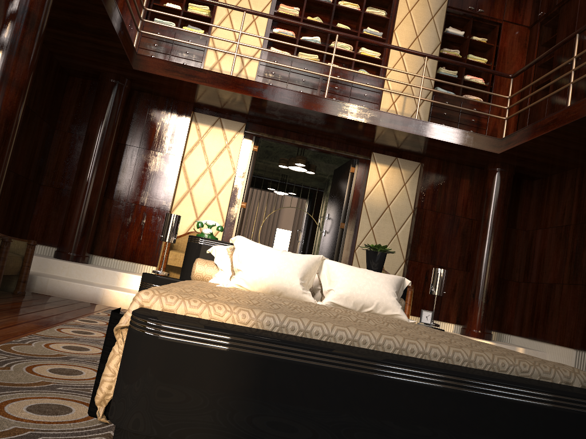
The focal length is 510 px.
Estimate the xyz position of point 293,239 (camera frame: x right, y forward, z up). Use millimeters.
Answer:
(4, 7619, -296)

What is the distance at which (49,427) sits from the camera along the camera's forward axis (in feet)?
4.18

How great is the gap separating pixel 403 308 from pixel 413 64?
149 inches

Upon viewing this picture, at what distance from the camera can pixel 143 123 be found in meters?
5.50

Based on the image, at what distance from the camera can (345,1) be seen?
6.23m

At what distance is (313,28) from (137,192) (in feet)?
8.28

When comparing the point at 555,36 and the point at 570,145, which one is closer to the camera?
the point at 570,145

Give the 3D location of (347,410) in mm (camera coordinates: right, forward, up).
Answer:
(133, 1240, -466)

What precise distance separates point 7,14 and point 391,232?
4.24 m

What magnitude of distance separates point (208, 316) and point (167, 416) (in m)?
0.33

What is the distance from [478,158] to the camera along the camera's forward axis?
557 centimetres

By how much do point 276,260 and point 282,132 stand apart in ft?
11.3

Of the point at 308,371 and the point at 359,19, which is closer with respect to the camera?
the point at 308,371

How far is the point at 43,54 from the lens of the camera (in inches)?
186

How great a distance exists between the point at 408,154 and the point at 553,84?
5.74ft

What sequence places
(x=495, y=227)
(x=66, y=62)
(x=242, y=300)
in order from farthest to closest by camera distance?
(x=495, y=227)
(x=66, y=62)
(x=242, y=300)

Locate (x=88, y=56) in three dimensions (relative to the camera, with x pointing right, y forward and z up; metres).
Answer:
(-1.93, 4.79, 1.54)

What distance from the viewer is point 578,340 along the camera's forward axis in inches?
188

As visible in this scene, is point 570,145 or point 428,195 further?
point 428,195

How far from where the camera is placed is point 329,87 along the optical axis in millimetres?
5977

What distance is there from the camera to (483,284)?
5.43 metres

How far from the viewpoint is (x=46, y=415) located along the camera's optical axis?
4.43ft

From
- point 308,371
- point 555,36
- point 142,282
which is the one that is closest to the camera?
point 308,371
